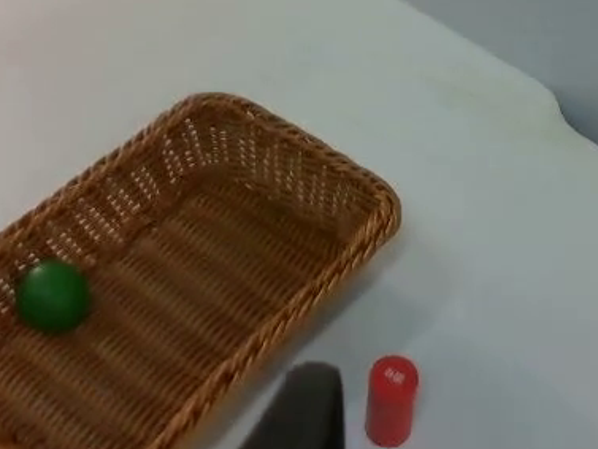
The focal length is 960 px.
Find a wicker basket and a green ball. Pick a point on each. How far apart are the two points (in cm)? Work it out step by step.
Wicker basket: pixel (222, 222), depth ≈ 71.6 cm
Green ball: pixel (54, 294), depth ≈ 61.5 cm
Difference across the image ≈ 9.7 cm
Depth difference = 71.6 − 61.5 = 10.1 cm
Distance = √(difference across the image² + depth difference²) = √(9.7² + 10.1²) = 14.0 cm
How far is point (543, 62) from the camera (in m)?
0.855
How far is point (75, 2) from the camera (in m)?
0.907
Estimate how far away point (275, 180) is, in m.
0.724
